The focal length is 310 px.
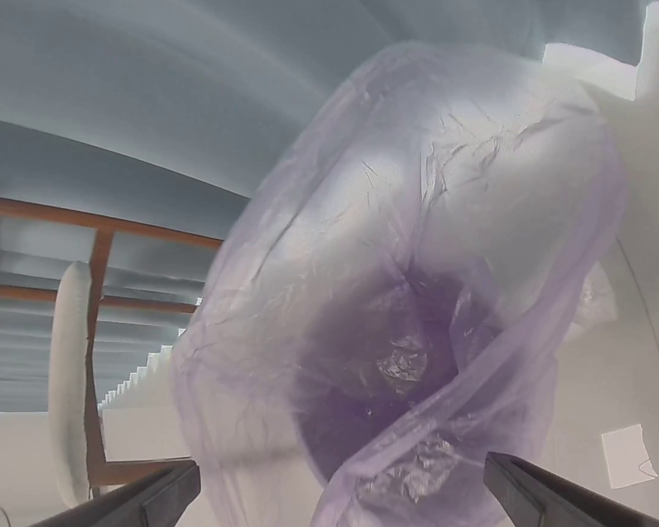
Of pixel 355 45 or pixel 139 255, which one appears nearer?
pixel 355 45

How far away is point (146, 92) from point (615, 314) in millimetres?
607

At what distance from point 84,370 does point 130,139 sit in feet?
0.921

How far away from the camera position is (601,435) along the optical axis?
0.783 ft

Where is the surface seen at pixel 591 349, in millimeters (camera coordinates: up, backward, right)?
(-89, -277, 304)

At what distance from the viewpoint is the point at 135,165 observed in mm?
454

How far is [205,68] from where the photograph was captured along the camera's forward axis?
0.354 m

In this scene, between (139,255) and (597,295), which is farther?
(139,255)

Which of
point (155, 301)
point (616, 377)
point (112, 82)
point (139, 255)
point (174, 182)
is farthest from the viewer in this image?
point (155, 301)

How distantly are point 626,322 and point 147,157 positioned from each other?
1.988 feet

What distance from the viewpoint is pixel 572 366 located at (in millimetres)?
288

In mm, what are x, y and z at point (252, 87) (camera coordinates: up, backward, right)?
(243, -401, -106)

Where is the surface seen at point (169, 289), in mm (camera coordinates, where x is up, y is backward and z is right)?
(-56, -742, -410)

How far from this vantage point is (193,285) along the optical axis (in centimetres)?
78.0

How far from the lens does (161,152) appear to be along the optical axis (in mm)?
369

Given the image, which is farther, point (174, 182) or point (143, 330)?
point (143, 330)

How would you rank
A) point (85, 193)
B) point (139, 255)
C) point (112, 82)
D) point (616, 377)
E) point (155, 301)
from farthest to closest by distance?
point (155, 301), point (139, 255), point (85, 193), point (112, 82), point (616, 377)

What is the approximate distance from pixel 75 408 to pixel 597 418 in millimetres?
596

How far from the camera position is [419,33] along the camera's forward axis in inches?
12.30

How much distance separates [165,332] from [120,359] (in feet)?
1.160

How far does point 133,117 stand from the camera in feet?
1.081

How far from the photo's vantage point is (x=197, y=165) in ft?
1.343

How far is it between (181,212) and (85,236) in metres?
0.203
